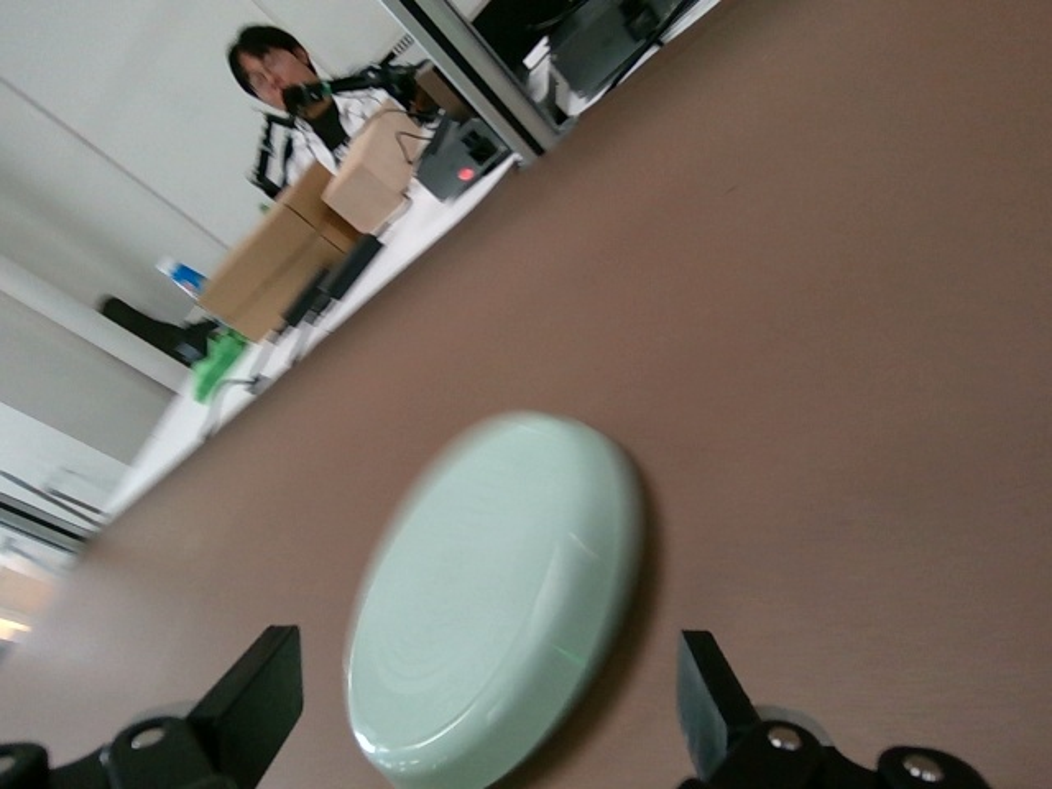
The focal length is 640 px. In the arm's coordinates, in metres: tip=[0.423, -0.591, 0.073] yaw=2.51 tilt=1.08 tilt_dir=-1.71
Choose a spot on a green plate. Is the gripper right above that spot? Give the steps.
Green plate: at (492, 602)
Spot straight below the gripper: (669, 723)
Offset right in the image: about -0.056 m
Offset up in the image: about 0.054 m
Image right, in the arm's axes = (cos(yaw), sin(yaw)) = (cos(2.51), sin(2.51)) = (-0.807, 0.590)
Image up, in the arm's axes = (-sin(yaw), cos(yaw)) = (-0.590, -0.807)
Move = offset right * image right + offset up * image up = -0.056 * (-0.807, 0.590) + 0.054 * (-0.590, -0.807) = (0.013, -0.077) m
Goal = tip + move = (0.423, -0.591) + (0.013, -0.077) = (0.436, -0.668) m
Length of the move = sqrt(0.013^2 + (-0.077)^2) = 0.078 m
Lined up (within 0.02 m)? 0.078 >= 0.02, so no
